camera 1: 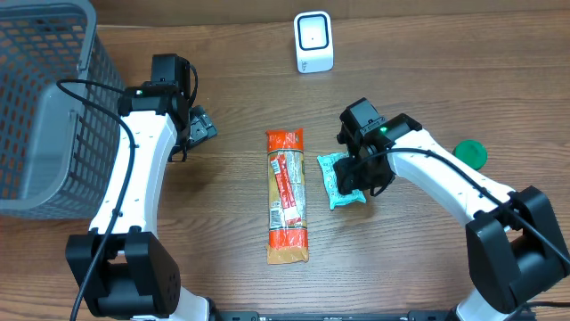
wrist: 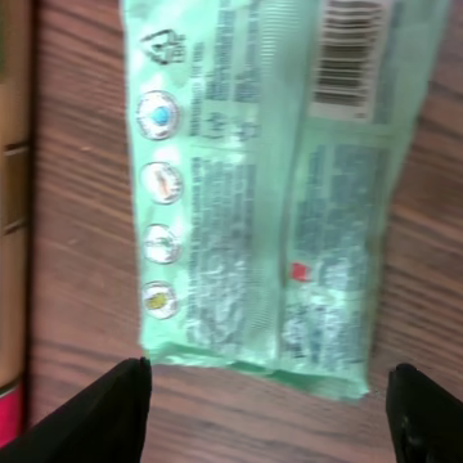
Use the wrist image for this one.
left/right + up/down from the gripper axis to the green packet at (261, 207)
left 0.002 m and up 0.024 m
